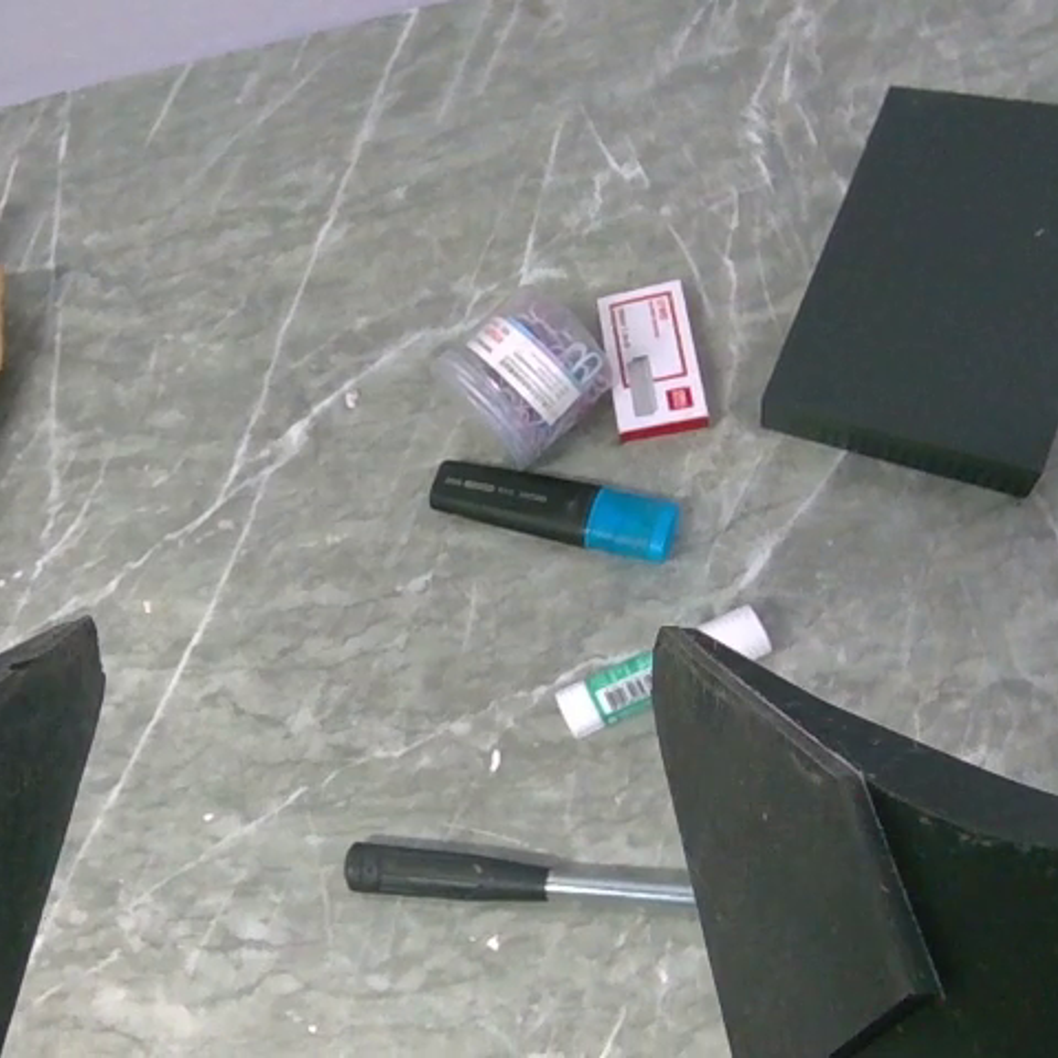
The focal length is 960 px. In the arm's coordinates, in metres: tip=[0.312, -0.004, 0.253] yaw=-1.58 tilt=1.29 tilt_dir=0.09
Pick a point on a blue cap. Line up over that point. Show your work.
Blue cap: at (633, 519)
Spot straight below the gripper: (613, 814)
Gap right in the picture: about 0.020 m
Gap up in the picture: about 0.111 m
Picture right, in the arm's axes = (cos(yaw), sin(yaw)) = (cos(-1.58), sin(-1.58)) = (-0.009, -1.000)
Picture up, in the arm's axes = (-sin(yaw), cos(yaw)) = (1.000, -0.009)
Move = gap right * picture right + gap up * picture up = 0.020 * (-0.009, -1.000) + 0.111 * (1.000, -0.009) = (0.111, -0.021) m
New position = tip + move = (0.312, -0.004) + (0.111, -0.021) = (0.423, -0.025) m
Distance to move = sqrt(0.111^2 + (-0.021)^2) = 0.113 m
Already lined up (within 0.02 m)? 0.113 >= 0.02, so no
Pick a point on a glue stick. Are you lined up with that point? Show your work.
Glue stick: at (607, 695)
Spot straight below the gripper: (613, 814)
Gap right in the picture: about 0.005 m
Gap up in the picture: about 0.041 m
Picture right, in the arm's axes = (cos(yaw), sin(yaw)) = (cos(-1.58), sin(-1.58)) = (-0.009, -1.000)
Picture up, in the arm's axes = (-sin(yaw), cos(yaw)) = (1.000, -0.009)
Move = gap right * picture right + gap up * picture up = 0.005 * (-0.009, -1.000) + 0.041 * (1.000, -0.009) = (0.041, -0.005) m
New position = tip + move = (0.312, -0.004) + (0.041, -0.005) = (0.353, -0.009) m
Distance to move = sqrt(0.041^2 + (-0.005)^2) = 0.041 m
Lined up (within 0.02 m)? 0.041 >= 0.02, so no
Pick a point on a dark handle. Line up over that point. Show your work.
Dark handle: at (386, 869)
Spot straight below the gripper: (613, 814)
Gap right in the picture: about -0.087 m
Gap up in the picture: about -0.019 m
Picture right, in the arm's axes = (cos(yaw), sin(yaw)) = (cos(-1.58), sin(-1.58)) = (-0.009, -1.000)
Picture up, in the arm's axes = (-sin(yaw), cos(yaw)) = (1.000, -0.009)
Move = gap right * picture right + gap up * picture up = -0.087 * (-0.009, -1.000) + (-0.019) * (1.000, -0.009) = (-0.018, 0.087) m
New position = tip + move = (0.312, -0.004) + (-0.018, 0.087) = (0.294, 0.083) m
Distance to move = sqrt((-0.018)^2 + 0.087^2) = 0.089 m
Already lined up (within 0.02 m)? 0.089 >= 0.02, so no
